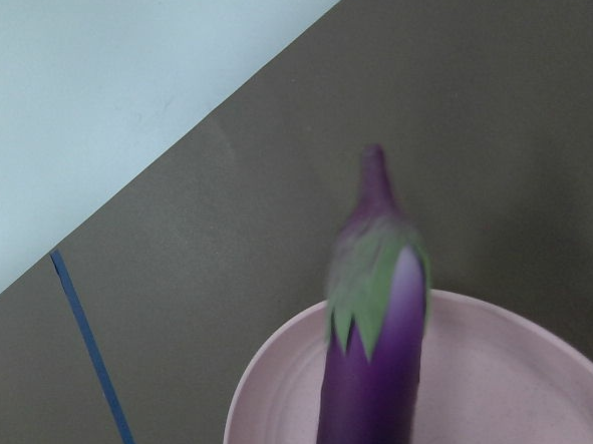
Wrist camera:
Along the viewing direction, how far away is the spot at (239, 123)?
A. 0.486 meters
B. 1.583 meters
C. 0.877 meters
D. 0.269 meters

D

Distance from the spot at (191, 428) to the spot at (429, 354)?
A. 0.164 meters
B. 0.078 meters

A

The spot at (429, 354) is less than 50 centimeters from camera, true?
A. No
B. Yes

B

